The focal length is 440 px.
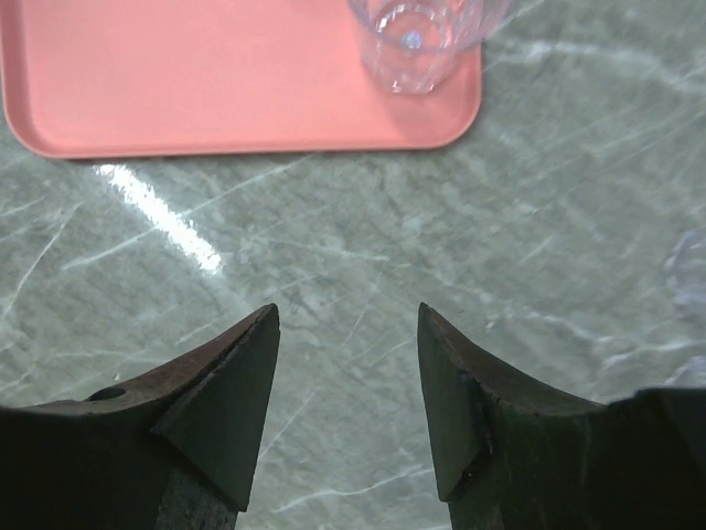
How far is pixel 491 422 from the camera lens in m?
0.06

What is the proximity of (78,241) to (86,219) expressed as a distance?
0.053 ft

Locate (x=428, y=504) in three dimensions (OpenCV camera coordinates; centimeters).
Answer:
(4.8, 17.2, 30.7)

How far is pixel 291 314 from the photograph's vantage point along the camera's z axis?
298mm

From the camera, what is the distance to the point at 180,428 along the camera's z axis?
0.231 ft

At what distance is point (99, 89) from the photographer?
0.29 m

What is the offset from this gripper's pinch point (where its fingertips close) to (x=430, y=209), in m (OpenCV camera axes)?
(0.052, -0.055, 0.144)

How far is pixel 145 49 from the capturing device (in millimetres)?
285

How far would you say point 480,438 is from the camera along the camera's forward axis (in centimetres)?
6.8

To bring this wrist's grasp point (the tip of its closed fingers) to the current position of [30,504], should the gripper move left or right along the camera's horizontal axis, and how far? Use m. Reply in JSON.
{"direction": "left", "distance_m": 0.029}

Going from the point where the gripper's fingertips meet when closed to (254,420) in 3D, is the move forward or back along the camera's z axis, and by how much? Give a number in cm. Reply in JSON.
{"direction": "back", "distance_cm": 3.3}

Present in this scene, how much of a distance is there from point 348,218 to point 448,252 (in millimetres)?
72

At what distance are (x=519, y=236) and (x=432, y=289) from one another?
6.8 cm

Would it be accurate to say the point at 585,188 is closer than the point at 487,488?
No

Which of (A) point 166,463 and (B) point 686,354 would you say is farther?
(B) point 686,354

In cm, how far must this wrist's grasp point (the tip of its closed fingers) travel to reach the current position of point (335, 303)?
14.9

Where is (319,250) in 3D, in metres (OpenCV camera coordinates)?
(-0.029, -0.009, 0.295)

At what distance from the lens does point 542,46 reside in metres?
0.28

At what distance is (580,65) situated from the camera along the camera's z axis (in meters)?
0.29

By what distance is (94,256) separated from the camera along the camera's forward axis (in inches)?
11.68

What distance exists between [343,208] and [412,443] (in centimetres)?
17.1

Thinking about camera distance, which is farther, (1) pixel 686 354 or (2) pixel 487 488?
(1) pixel 686 354

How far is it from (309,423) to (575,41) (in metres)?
0.32

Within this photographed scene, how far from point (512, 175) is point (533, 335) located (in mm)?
110

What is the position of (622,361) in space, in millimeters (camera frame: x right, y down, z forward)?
(182, 69, 300)
